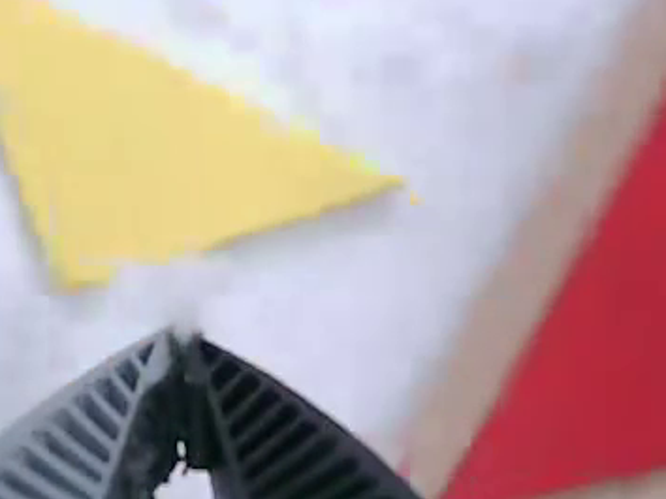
> Find the depth of the yellow triangle at pixel column 126, row 142. Answer in millimeters. Roughly is fine. Number only.
160
> Depth reading at the tray at pixel column 570, row 226 (millimeters)? Roughly is fine. Number only.
164
> Does pixel column 8, row 19 sit beyond the 89 mm mark from the camera? (yes/no)
yes
> distance from pixel column 305, row 140 to the yellow triangle at pixel column 126, row 142 (millimeters)? Roughly is fine. Number only.
35
> Quick sanity check: pixel column 580, row 277 more than 100 mm out from the camera? (yes/no)
yes
> How much distance separates the camera from pixel column 100, row 176 (millimeters)? Roughly is fine. Number only.
161
